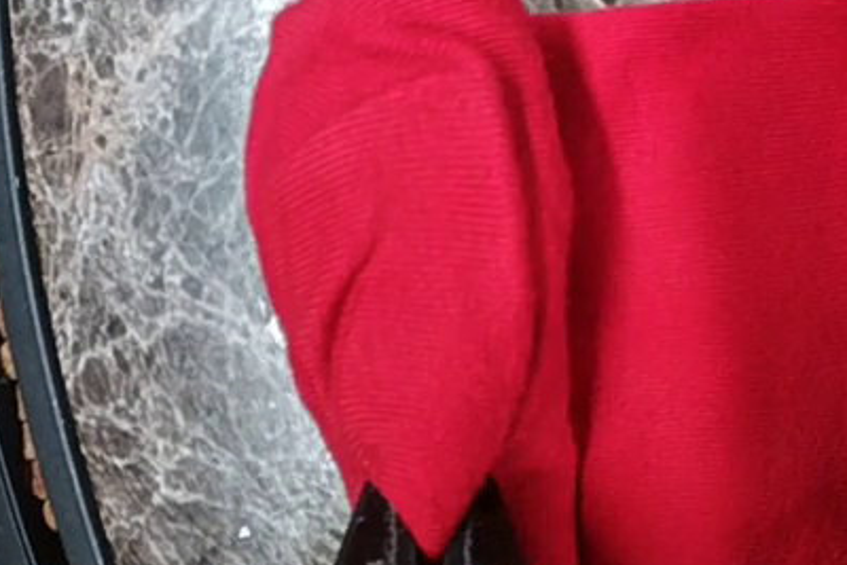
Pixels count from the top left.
fingertips to the red fabric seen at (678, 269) under 10 cm? Reply YES or NO.
Answer: YES
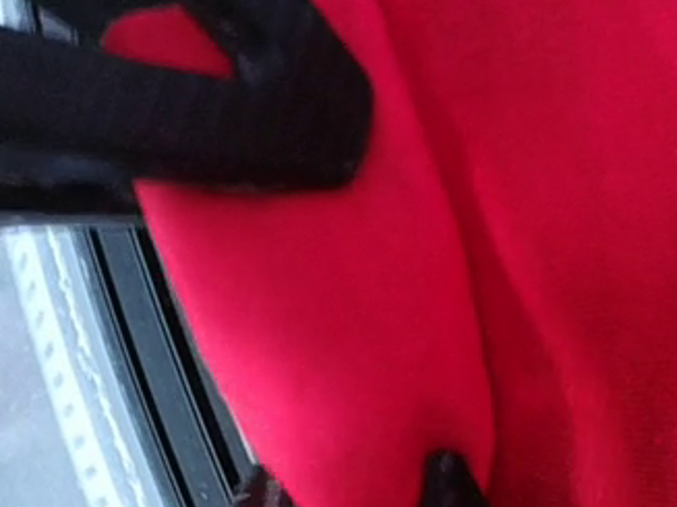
fingertips to the red sock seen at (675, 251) under 7 cm? Reply YES or NO.
Answer: YES
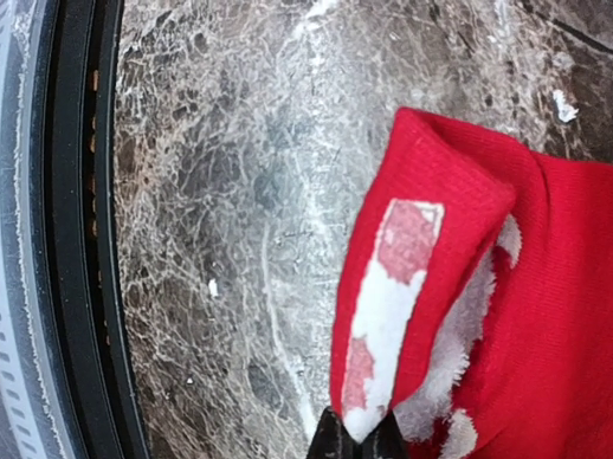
fingertips to the red fabric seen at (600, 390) under 3 cm? Reply YES or NO.
Answer: NO
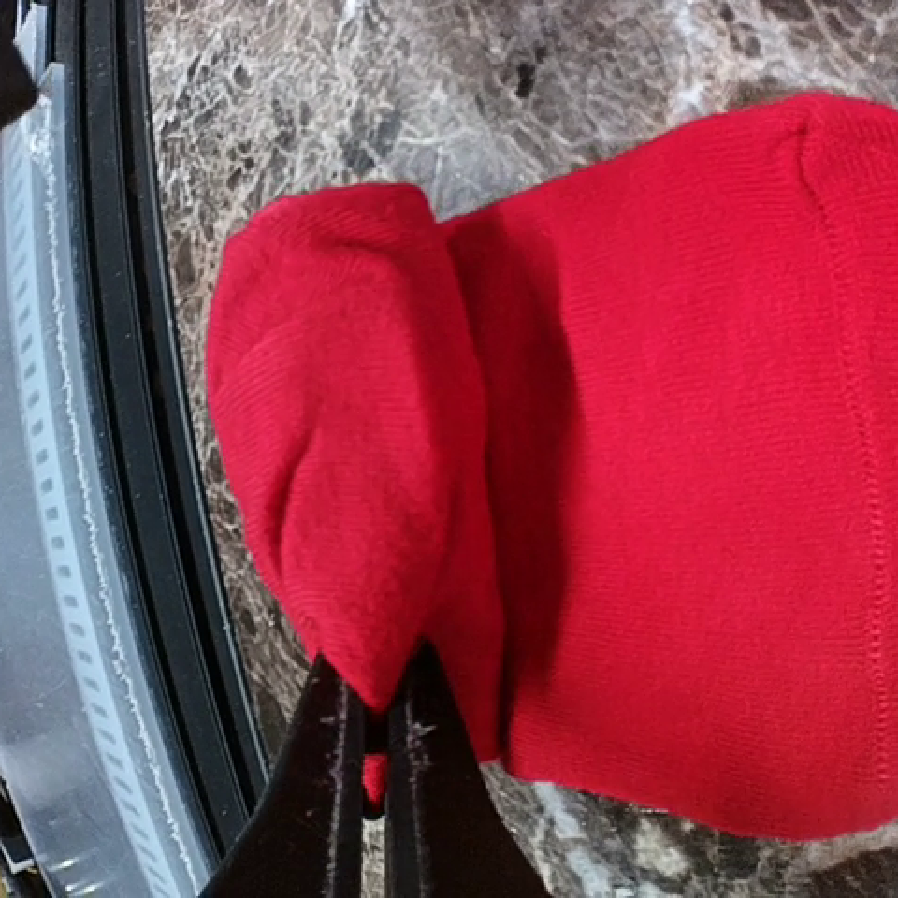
fingertips to the red fabric seen at (629, 434) under 2 cm? Reply YES or NO.
Answer: NO
